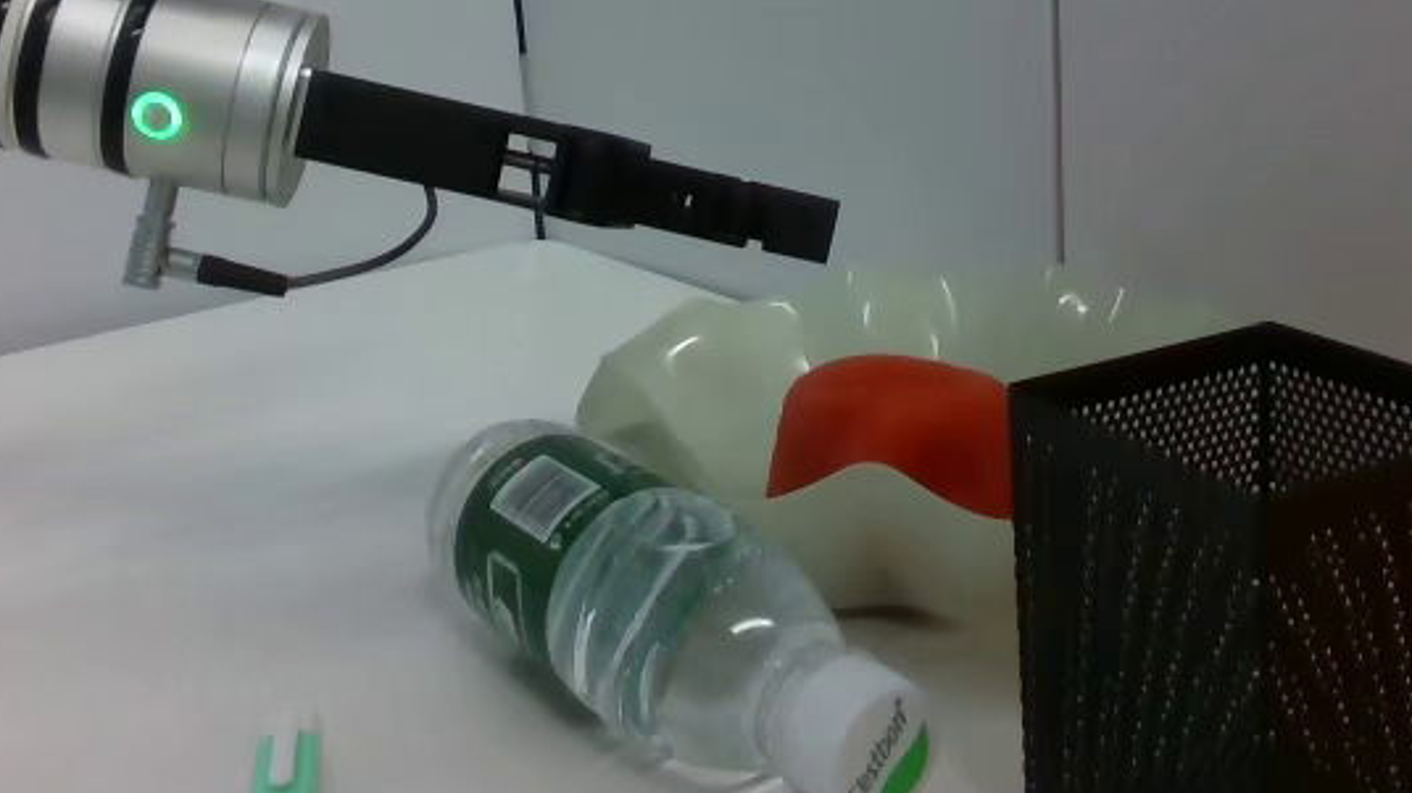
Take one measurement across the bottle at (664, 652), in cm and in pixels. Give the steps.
Real span ≈ 6.2 cm
Endpoints: (603, 726), (761, 535)
Span in the image = √((761 − 603)² + (726 − 535)²) = 248 px
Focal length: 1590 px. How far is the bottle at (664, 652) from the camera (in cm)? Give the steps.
Distance = focal length × real span ÷ span in the image = 1590 × 6.2 ÷ 248 = 39.8 cm
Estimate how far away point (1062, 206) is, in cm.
61.4
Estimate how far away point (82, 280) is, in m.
0.832
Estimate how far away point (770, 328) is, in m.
0.599
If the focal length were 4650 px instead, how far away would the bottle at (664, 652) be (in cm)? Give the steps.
Distance = focal length × real span ÷ span in the image = 4650 × 6.2 ÷ 248 = 116.2 cm
